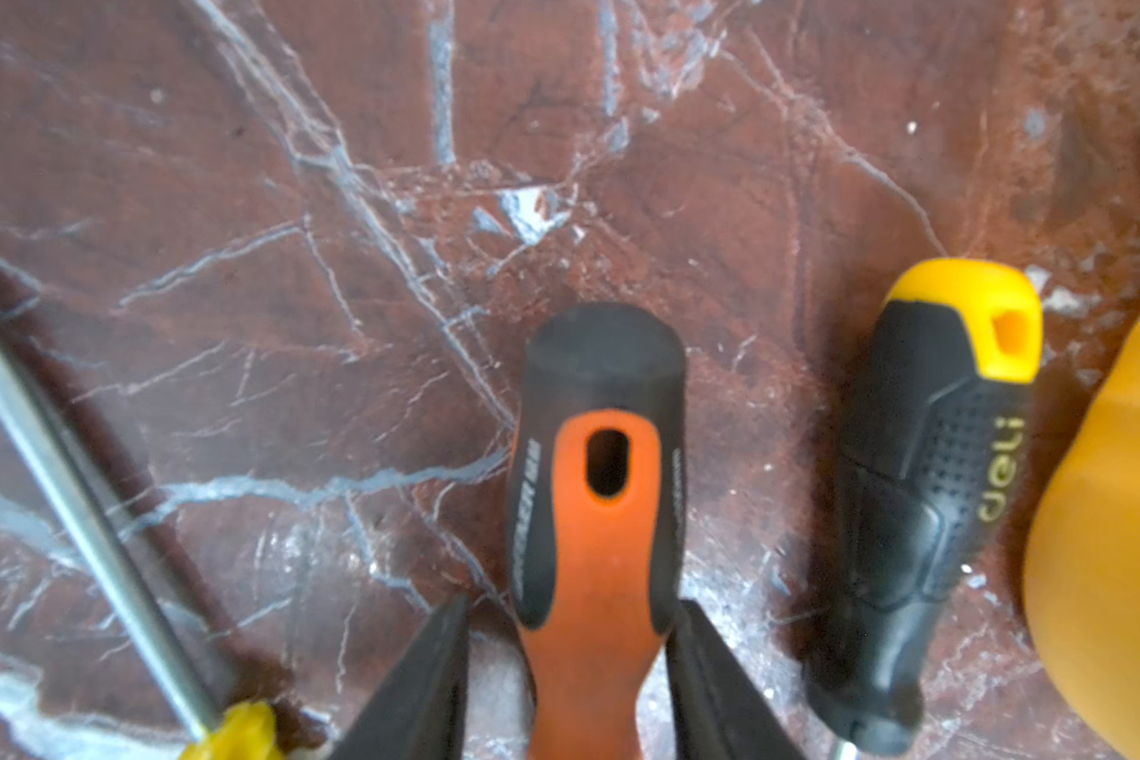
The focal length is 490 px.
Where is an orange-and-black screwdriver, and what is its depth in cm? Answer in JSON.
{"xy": [599, 506], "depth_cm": 6.7}
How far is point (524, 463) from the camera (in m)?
0.074
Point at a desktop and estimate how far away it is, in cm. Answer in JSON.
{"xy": [213, 109], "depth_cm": 8.3}
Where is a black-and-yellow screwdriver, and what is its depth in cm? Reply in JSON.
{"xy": [925, 520], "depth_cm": 8.2}
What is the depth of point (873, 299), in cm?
10.0
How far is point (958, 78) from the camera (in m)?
0.096
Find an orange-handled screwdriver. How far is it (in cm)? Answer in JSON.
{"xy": [595, 558], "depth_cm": 6.8}
